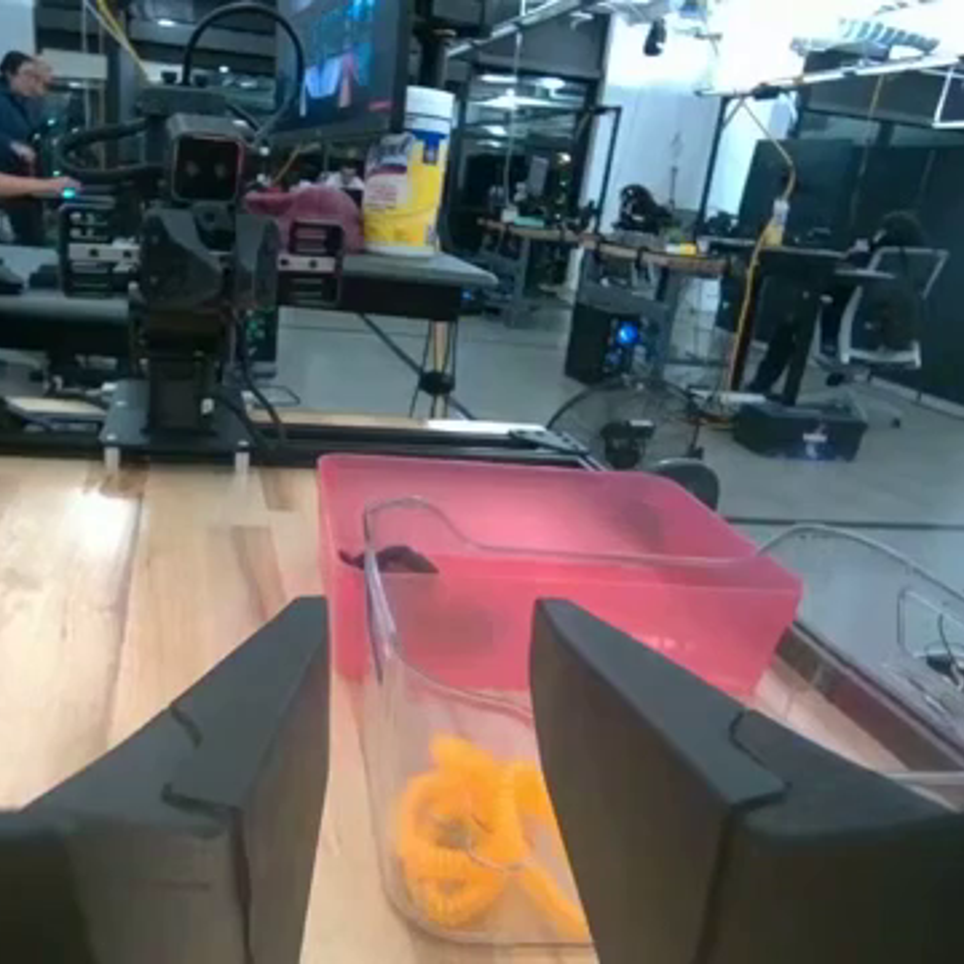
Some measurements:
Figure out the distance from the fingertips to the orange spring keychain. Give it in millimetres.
approx. 246 millimeters
